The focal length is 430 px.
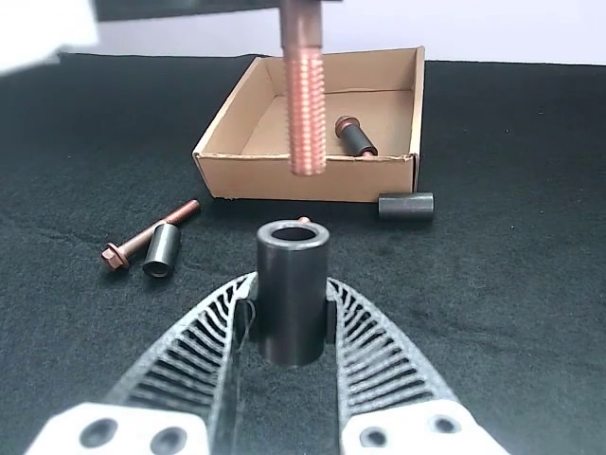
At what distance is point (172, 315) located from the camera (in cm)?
25.5

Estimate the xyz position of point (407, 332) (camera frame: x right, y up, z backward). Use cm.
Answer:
(4.9, -5.5, -22.3)

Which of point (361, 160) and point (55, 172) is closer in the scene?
point (361, 160)

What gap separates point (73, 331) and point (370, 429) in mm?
239

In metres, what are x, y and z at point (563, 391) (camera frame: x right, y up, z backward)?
(0.112, -0.073, -0.191)

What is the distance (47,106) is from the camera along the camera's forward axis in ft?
1.654

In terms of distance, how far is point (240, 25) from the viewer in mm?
485

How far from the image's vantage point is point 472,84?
393mm

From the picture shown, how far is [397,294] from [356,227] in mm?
60

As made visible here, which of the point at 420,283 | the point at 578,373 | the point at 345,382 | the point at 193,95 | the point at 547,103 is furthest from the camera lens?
the point at 193,95

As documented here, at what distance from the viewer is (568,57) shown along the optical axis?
390mm

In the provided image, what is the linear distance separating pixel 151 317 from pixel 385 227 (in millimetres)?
155

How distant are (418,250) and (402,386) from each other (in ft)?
0.578

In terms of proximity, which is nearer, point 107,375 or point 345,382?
point 345,382

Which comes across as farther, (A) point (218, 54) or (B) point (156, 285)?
(A) point (218, 54)

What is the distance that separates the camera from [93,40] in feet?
1.869

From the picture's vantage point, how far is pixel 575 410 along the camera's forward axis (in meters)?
0.184

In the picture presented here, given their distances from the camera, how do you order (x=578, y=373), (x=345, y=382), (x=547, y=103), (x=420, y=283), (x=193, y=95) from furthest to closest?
(x=193, y=95) → (x=547, y=103) → (x=420, y=283) → (x=578, y=373) → (x=345, y=382)

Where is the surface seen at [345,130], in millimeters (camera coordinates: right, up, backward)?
(25, 77, -339)

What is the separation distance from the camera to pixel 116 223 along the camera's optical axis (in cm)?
32.6

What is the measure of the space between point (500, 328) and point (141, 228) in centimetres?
24.8

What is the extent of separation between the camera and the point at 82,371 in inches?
9.30

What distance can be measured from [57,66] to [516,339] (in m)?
0.659
